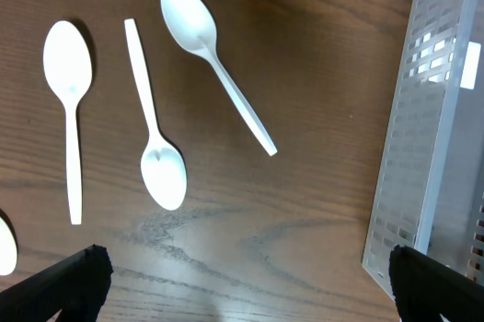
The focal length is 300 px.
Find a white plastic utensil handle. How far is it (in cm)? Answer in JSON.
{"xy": [74, 160], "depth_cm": 25.5}
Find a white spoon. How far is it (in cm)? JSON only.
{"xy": [188, 18], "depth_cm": 25.6}
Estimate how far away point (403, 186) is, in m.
0.244
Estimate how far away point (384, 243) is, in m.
0.259
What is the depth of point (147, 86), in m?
0.259
